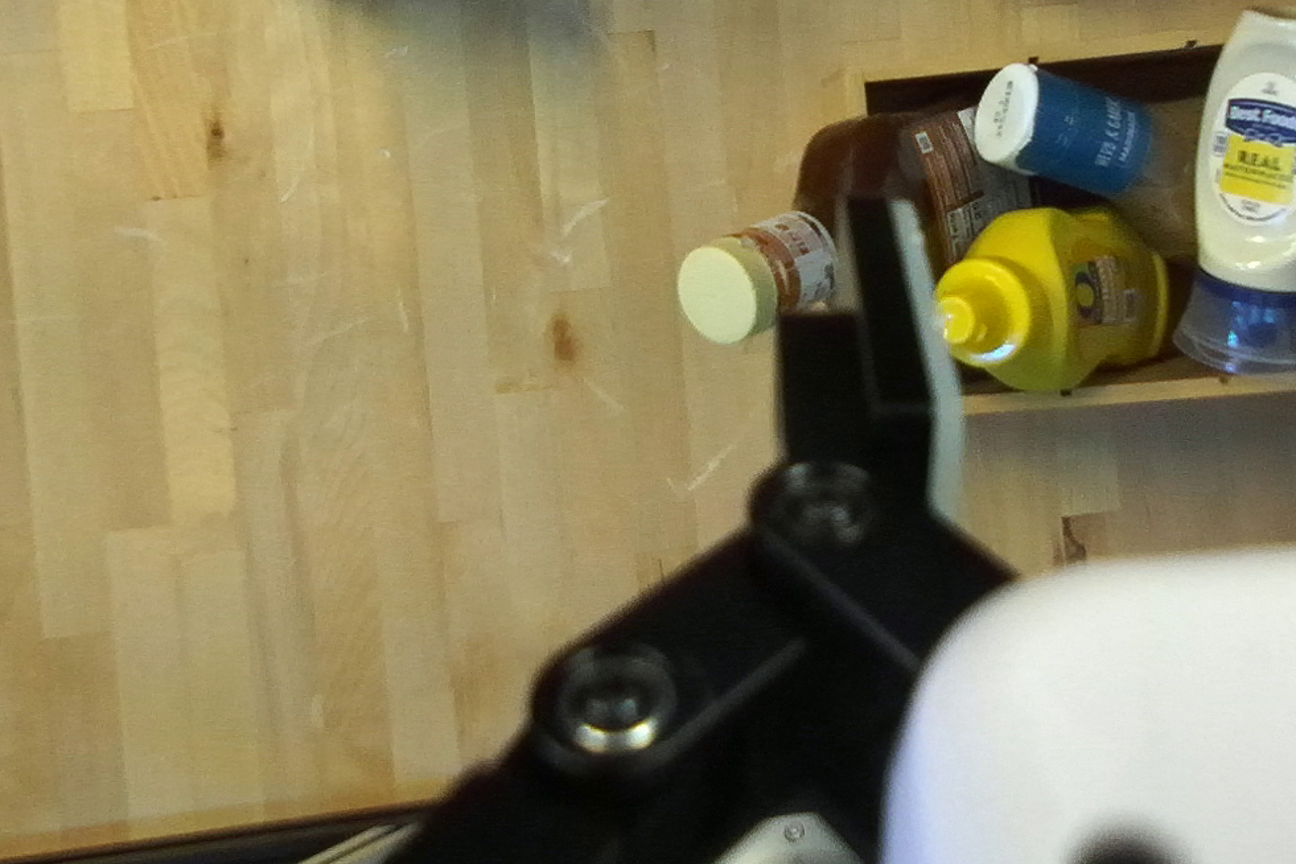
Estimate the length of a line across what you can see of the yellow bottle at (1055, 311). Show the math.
Physical span ≈ 7.2 cm
Edges: (1033, 208), (1073, 388)
Span in the image = √((1073 - 1033)² + (388 - 208)²) = 184 px
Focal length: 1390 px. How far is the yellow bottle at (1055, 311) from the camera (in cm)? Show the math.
Distance from the camera = focal length × physical span / span in the image = 1390 × 7.2 / 184 = 54.4 cm
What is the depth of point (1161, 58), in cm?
57.1
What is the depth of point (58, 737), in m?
0.596
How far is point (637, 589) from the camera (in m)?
0.622
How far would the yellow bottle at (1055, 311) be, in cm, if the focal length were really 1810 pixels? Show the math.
Distance from the camera = focal length × physical span / span in the image = 1810 × 7.2 / 184 = 70.8 cm
